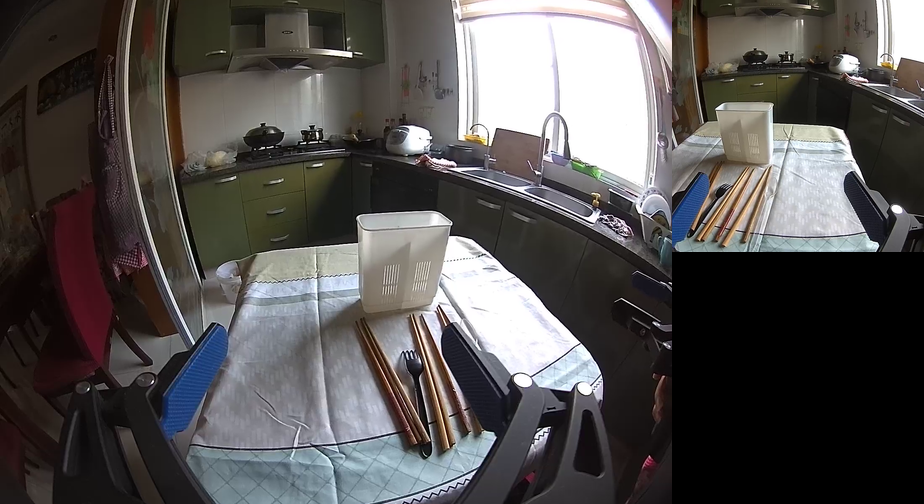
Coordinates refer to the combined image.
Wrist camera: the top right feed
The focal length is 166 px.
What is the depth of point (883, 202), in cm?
6.9
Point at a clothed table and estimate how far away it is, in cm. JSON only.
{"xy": [815, 193], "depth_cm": 34.7}
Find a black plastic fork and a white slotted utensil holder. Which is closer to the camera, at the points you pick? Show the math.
Black plastic fork: at (711, 204), depth: about 31.5 cm
White slotted utensil holder: at (747, 132), depth: about 41.2 cm
Depths: 31.5 < 41.2
Answer: black plastic fork
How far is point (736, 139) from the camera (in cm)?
42.8
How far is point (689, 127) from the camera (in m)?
1.347
